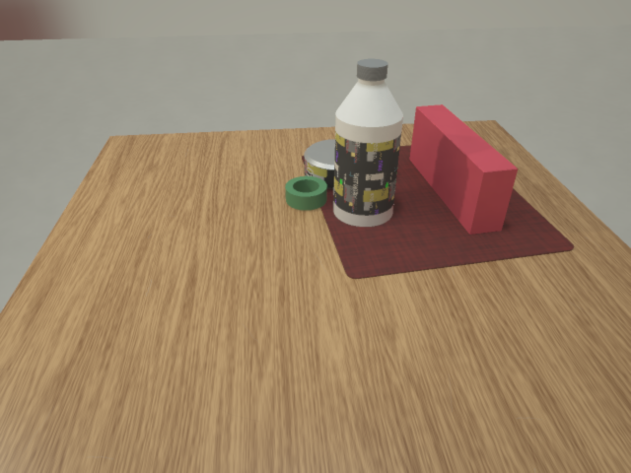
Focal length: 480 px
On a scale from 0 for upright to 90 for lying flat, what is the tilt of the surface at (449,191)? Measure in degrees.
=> 0
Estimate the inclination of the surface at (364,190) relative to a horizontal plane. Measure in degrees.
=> 90
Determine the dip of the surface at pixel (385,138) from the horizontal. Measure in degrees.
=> 90
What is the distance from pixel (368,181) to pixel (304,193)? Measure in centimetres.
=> 9
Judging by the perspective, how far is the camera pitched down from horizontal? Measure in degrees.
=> 35
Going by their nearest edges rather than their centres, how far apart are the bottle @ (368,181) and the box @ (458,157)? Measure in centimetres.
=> 7
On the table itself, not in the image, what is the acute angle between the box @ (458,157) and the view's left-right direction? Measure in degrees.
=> 79
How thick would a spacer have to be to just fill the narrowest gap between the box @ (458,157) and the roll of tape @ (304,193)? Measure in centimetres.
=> 14
